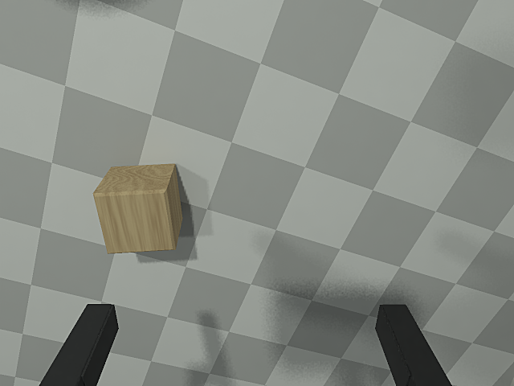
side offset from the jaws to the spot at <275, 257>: right by 1.6 cm
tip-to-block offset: left by 5.3 cm, up by 0.1 cm, forward by 7.2 cm
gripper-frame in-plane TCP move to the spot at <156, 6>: left by 4.3 cm, up by 8.9 cm
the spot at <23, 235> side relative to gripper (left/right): left
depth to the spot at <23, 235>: 23.9 cm
